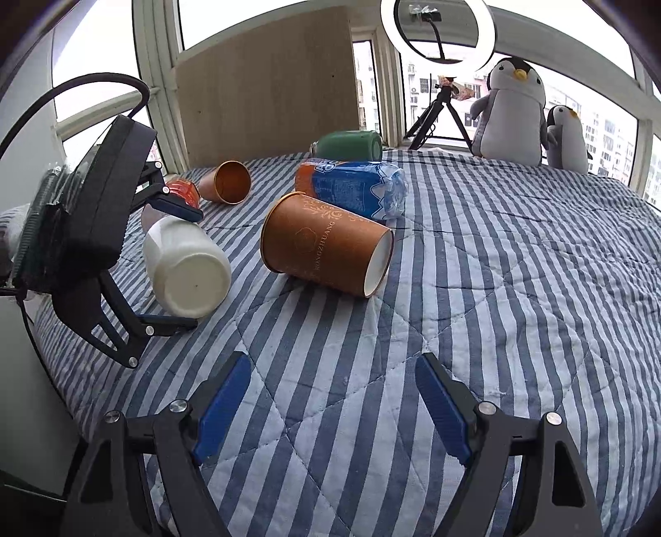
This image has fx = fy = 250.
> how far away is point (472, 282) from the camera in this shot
19.0 cm.
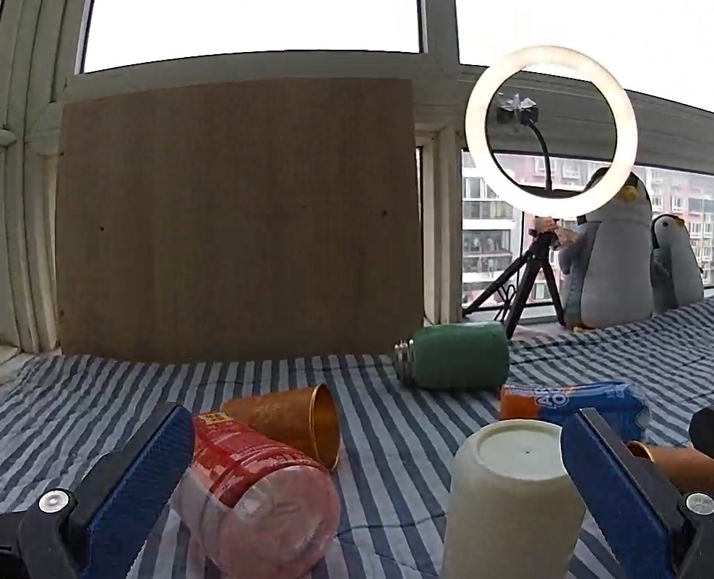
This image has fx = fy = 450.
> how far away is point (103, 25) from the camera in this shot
57.5 cm.
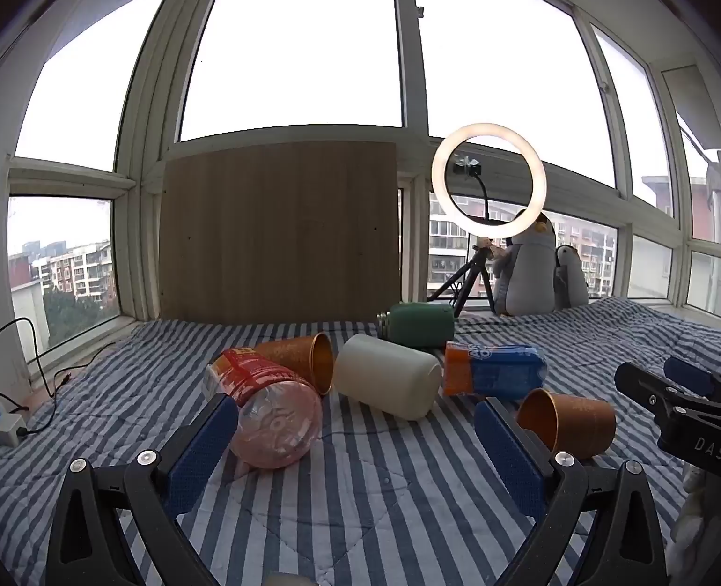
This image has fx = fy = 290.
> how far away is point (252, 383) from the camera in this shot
18.8 cm.
